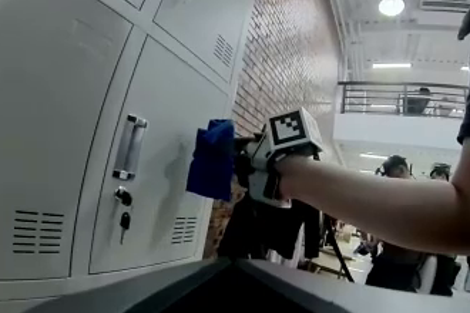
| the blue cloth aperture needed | 8.1cm |
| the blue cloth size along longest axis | 15.5cm |
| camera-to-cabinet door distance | 39.2cm |
